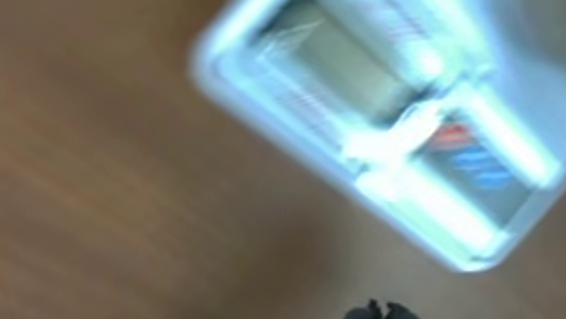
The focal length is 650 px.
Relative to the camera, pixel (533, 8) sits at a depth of 19 cm.
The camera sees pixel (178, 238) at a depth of 23 cm.
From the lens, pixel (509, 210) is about 25 cm away.
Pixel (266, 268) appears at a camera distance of 25 cm.
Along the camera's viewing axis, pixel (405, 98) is 22 cm out.
